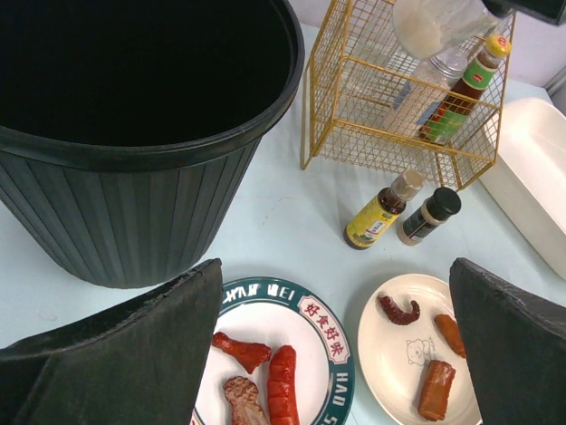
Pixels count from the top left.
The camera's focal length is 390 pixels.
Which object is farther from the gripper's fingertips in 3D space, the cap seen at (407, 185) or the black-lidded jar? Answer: the black-lidded jar
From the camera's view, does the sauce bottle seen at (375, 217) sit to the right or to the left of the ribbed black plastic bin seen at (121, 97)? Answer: right
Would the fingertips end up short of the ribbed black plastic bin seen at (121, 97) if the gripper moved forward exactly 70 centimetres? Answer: no
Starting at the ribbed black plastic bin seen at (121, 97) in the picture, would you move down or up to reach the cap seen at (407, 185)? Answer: down
